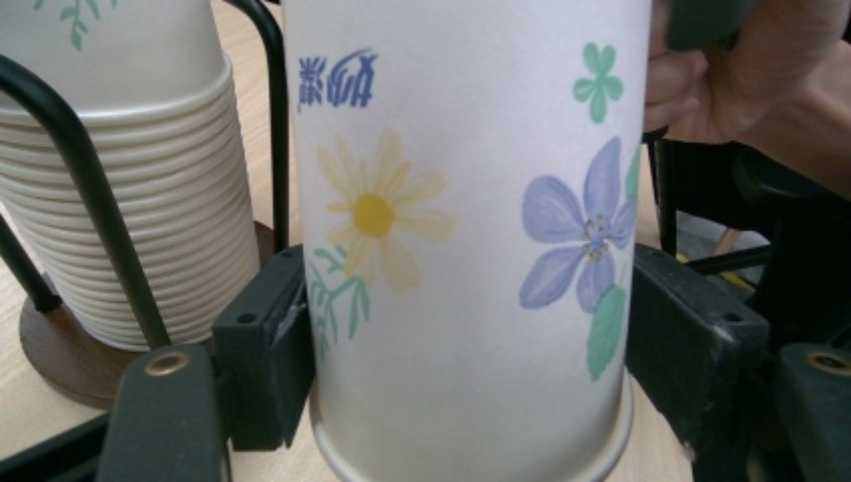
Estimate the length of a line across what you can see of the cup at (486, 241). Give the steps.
Actual size ~ 4.5 cm
Edge pixels: (304, 241), (633, 241)
Size in the image = 633 - 304 = 329 px
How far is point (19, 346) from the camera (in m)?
0.172
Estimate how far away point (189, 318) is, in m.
0.164
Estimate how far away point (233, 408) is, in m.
0.060
